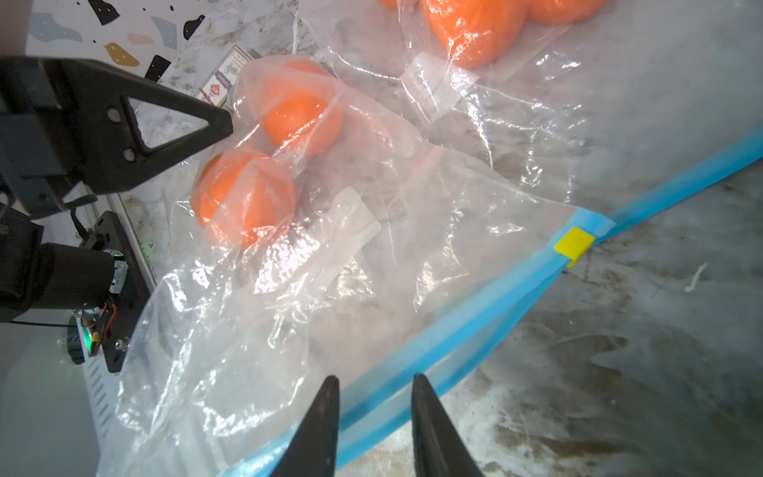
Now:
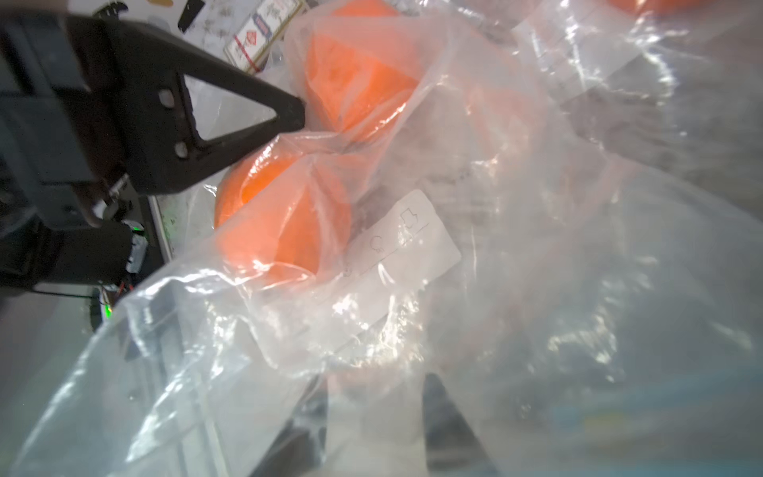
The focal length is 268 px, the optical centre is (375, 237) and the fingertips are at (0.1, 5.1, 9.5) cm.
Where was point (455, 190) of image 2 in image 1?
[374, 184]
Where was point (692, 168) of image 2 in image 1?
[503, 153]
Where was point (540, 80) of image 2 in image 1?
[418, 108]
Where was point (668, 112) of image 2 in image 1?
[488, 122]
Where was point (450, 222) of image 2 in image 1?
[372, 206]
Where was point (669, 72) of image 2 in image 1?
[485, 99]
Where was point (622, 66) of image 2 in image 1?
[461, 97]
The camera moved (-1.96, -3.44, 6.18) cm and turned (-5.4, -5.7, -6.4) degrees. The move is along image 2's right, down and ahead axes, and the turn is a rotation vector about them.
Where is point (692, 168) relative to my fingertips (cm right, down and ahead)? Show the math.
In image 1: (503, 153)
Lens distortion: small
With the camera's turn undone = (503, 153) rotated by (5.4, 5.7, 6.4) degrees = (554, 137)
Disparity in x = 554 - 692 = -138 px
Pixels from centre = 554 - 375 = 179 px
Depth = (focal length · move right - pixels from centre · move ahead) / disparity = (268 · (-1.96) - 179 · 6.18) / (-138) = (-525.28 - 1106.22) / (-138) = -1631.5 / (-138) = 11.8 cm
Right of the camera ≈ 14.1 cm
Down from the camera ≈ -2.9 cm
Offset = (right, down, depth) - fingertips = (14.1, -2.9, 11.8) - (0.1, 5.1, 9.5) = (14.0, -8.0, 2.3) cm
If I closed now, would that point be between the fingertips? no
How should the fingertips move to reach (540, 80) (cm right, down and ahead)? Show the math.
In image 1: (418, 108)
Lens distortion: small
With the camera's turn undone = (418, 108) rotated by (5.4, 5.7, 6.4) degrees = (466, 79)
Disparity in x = 466 - 540 = -74 px
Pixels from centre = 466 - 375 = 91 px
Depth = (focal length · move right - pixels from centre · move ahead) / disparity = (268 · (-1.96) - 91 · 6.18) / (-74) = (-525.28 - 562.38) / (-74) = -1087.66 / (-74) = 14.7 cm
Right of the camera ≈ 9.1 cm
Down from the camera ≈ -8.0 cm
Offset = (right, down, depth) - fingertips = (9.1, -8.0, 14.7) - (0.1, 5.1, 9.5) = (9.0, -13.1, 5.2) cm
If I closed now, would that point be between the fingertips? no
